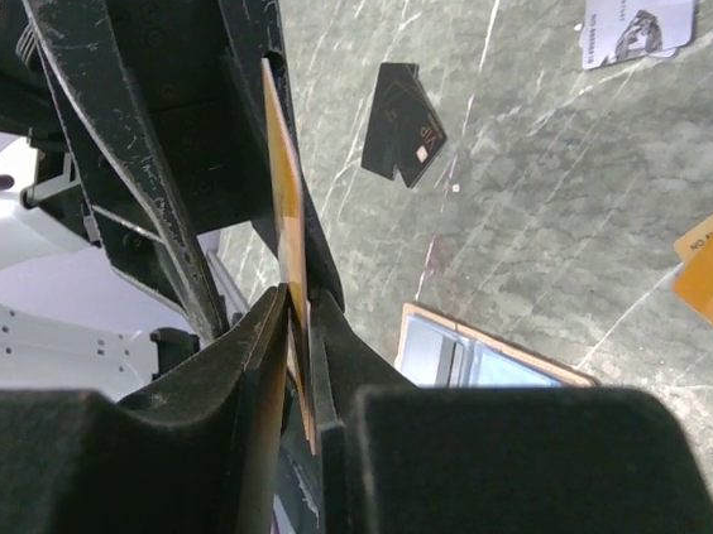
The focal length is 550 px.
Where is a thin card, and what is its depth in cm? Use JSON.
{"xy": [640, 6], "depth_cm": 25.6}
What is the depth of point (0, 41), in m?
0.226
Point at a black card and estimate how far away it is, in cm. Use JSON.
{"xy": [406, 135], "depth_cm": 42.2}
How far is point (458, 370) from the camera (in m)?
0.344
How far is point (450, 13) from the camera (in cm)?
38.5
